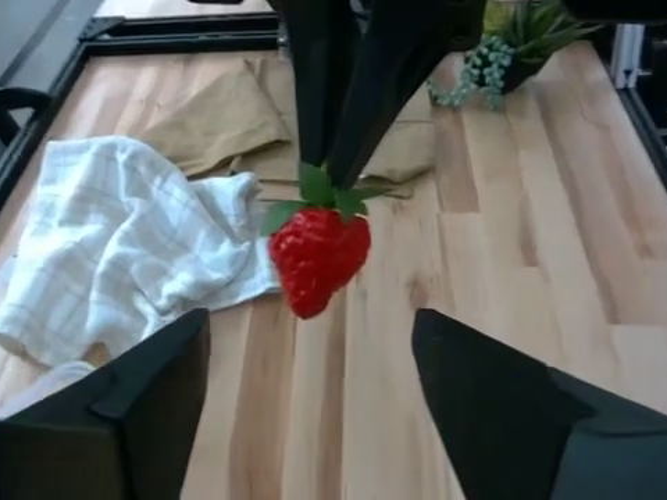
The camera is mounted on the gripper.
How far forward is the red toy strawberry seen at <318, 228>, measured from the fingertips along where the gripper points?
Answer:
About 0.039 m
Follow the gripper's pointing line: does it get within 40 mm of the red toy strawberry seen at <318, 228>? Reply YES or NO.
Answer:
YES
